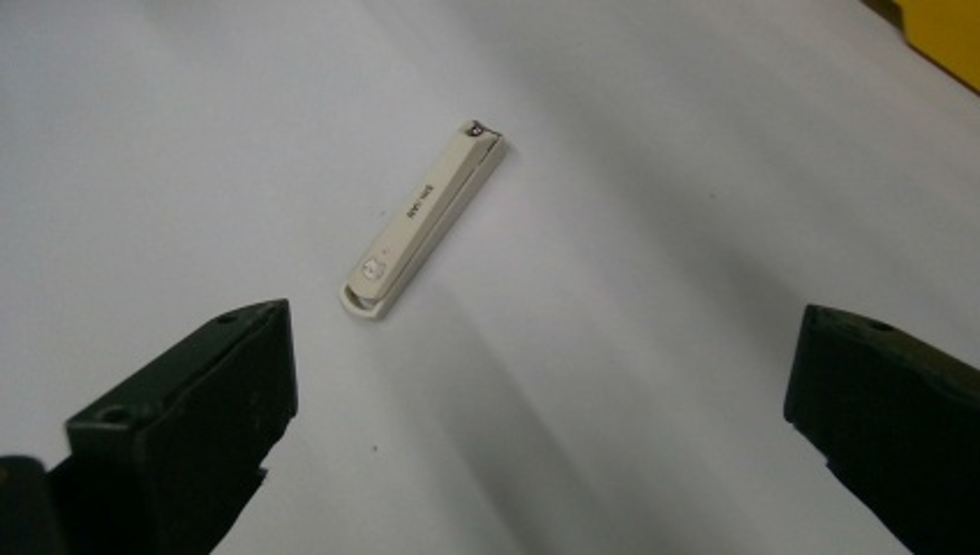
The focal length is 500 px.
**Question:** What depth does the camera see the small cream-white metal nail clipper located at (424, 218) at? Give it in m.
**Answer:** Roughly 0.151 metres from the viewpoint.

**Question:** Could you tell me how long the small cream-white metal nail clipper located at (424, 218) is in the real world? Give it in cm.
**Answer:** I'd put the small cream-white metal nail clipper located at (424, 218) at 7.1 centimetres.

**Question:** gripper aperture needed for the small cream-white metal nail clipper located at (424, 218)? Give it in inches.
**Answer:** 0.6 inches or so.

